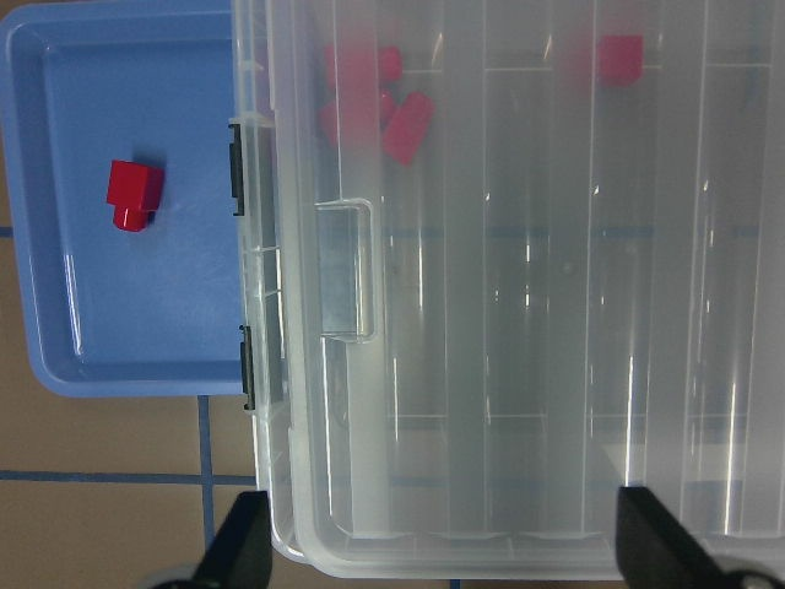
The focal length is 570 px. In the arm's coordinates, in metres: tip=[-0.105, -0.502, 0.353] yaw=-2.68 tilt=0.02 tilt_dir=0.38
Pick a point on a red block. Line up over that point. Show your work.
Red block: pixel (135, 183)
Spot straight below the gripper: (422, 318)
Gap right in the picture ≈ -0.233 m
Gap up in the picture ≈ 0.120 m
Picture right, in the arm's axes = (cos(yaw), sin(yaw)) = (cos(-2.68), sin(-2.68)) = (-0.895, -0.445)
Picture up, in the arm's axes = (-sin(yaw), cos(yaw)) = (0.445, -0.895)
Move = gap right × picture right + gap up × picture up = -0.233 × (-0.895, -0.445) + 0.120 × (0.445, -0.895) = (0.262, -0.004) m
Goal = tip + move = (-0.105, -0.502) + (0.262, -0.004) = (0.157, -0.506) m
Length of the move = √(0.262² + (-0.004)²) = 0.262 m
Lined up to begin with (within 0.02 m)? 0.262 ≥ 0.02, so no
